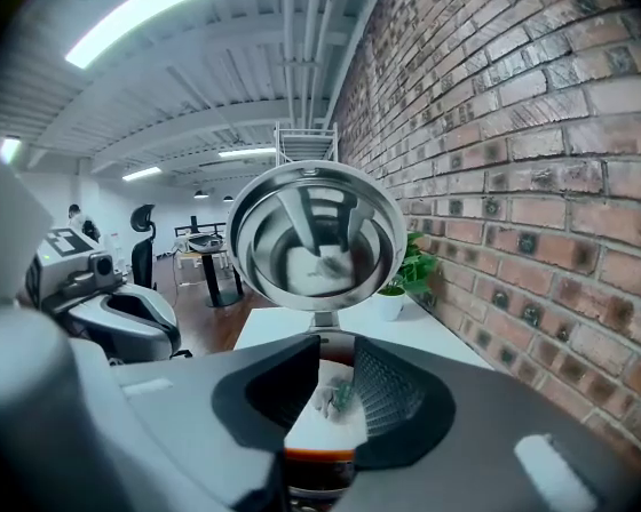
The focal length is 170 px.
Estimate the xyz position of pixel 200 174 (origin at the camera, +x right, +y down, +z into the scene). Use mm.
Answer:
(-3662, -2446, 4428)

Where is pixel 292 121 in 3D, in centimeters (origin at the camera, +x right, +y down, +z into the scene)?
(-51.0, -227.0, 247.7)

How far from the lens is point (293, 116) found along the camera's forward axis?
2.314m

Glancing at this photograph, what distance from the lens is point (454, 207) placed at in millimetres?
374

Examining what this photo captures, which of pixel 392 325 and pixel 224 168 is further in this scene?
pixel 224 168

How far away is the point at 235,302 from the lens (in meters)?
2.227

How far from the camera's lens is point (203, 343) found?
58.22 inches

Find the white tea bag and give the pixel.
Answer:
(337, 404)

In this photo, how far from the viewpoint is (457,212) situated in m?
0.368

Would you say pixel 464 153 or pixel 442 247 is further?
pixel 442 247

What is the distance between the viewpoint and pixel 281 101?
234.6 cm

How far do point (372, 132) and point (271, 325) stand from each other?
1068mm

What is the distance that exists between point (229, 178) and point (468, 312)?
575.8 centimetres

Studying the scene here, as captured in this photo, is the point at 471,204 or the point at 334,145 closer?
the point at 471,204

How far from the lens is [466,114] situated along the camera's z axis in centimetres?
26.3

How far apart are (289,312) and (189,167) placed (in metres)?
6.130

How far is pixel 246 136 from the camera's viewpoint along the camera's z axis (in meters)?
3.709

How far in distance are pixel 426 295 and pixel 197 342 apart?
203.6 cm
